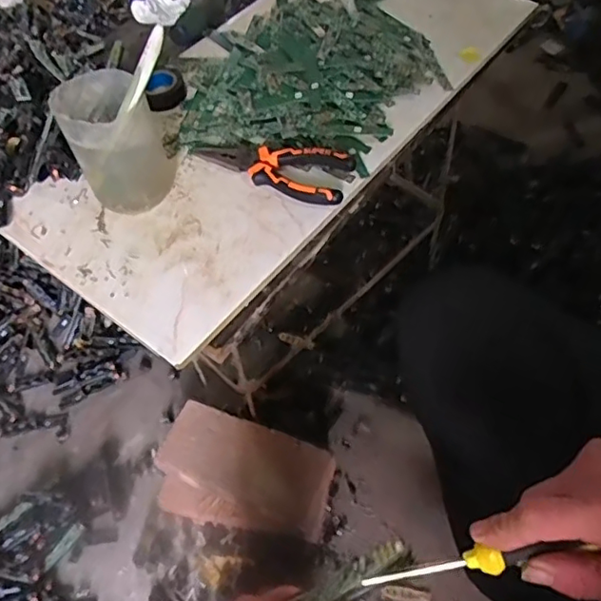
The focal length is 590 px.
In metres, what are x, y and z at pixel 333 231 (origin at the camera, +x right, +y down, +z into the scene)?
(0.030, -0.064, 0.541)

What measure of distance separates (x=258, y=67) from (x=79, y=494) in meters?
0.614

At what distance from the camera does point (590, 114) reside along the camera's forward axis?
1126 mm

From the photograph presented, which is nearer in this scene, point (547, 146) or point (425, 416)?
point (425, 416)

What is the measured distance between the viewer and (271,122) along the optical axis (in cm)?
58.9

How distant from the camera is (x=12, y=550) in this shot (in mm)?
782

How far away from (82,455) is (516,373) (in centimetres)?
66.3

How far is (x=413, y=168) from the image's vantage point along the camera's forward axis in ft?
3.533

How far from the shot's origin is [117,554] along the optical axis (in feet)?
2.570

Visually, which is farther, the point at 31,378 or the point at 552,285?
the point at 31,378

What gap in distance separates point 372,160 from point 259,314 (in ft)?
0.662

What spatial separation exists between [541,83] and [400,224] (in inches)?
17.67

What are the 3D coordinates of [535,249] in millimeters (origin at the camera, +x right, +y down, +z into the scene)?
(331, -72, 823)

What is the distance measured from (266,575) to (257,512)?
0.078 metres

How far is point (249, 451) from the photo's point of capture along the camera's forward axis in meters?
0.764

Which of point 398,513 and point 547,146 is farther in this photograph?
point 547,146

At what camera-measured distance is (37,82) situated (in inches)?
25.41

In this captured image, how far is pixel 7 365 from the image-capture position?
3.137 ft

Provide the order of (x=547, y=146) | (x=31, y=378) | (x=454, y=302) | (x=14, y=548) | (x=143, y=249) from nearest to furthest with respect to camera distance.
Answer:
(x=454, y=302) → (x=143, y=249) → (x=14, y=548) → (x=31, y=378) → (x=547, y=146)

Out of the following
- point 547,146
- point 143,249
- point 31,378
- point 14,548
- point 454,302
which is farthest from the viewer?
point 547,146

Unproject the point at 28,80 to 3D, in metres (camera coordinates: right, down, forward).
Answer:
(-0.299, -0.241, 0.642)

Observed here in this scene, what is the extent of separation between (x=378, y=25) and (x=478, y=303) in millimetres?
389

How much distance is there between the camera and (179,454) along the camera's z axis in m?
0.767
